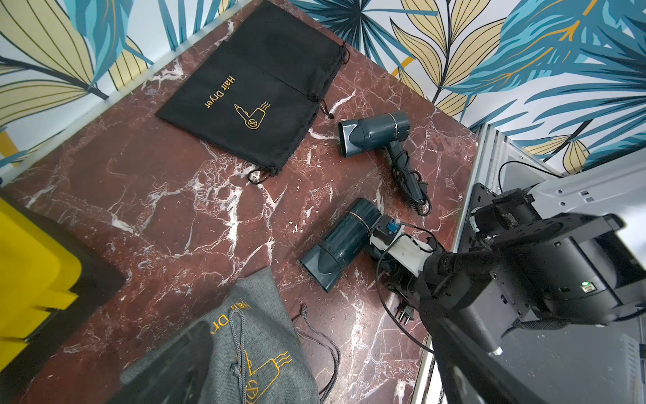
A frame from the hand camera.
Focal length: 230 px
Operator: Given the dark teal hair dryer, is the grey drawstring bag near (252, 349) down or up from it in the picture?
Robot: down
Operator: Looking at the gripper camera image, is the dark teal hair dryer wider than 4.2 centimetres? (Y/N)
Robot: Y
